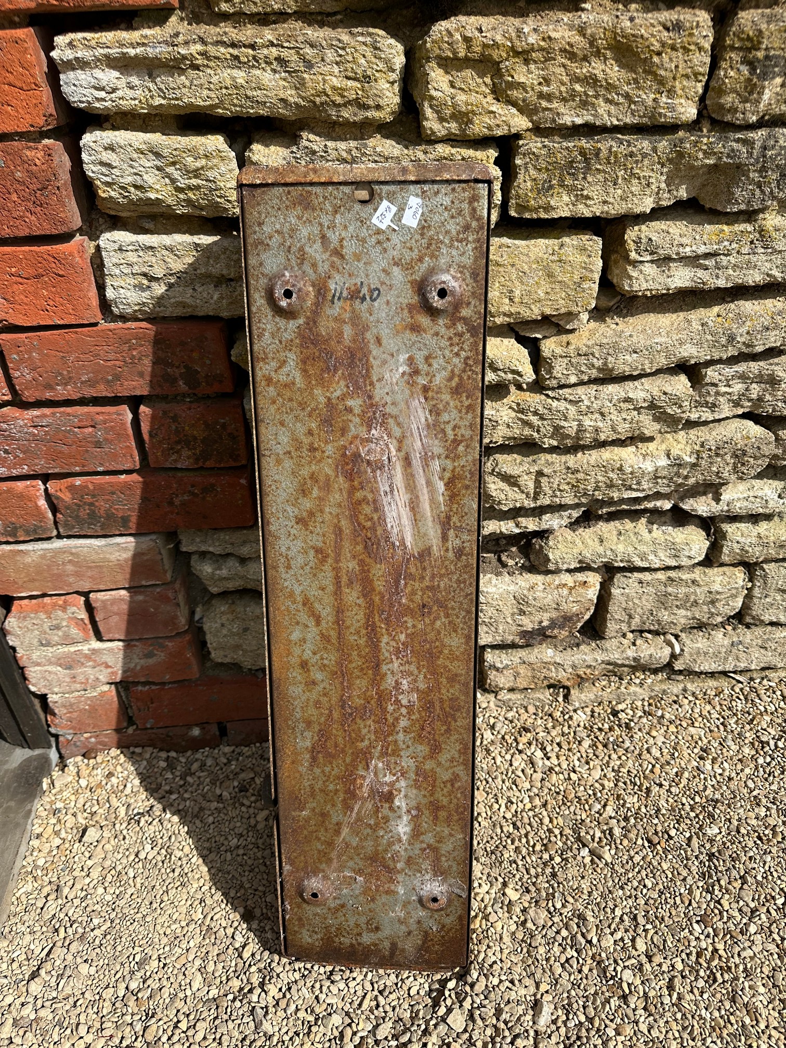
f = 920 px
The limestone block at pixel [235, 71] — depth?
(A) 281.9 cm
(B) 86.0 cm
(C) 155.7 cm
B
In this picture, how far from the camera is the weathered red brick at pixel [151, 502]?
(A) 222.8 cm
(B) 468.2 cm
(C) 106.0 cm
C
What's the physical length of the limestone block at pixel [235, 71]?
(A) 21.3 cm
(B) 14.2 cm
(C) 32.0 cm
C
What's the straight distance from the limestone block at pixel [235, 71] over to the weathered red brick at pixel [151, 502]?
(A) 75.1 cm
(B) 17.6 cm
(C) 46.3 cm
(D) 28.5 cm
C
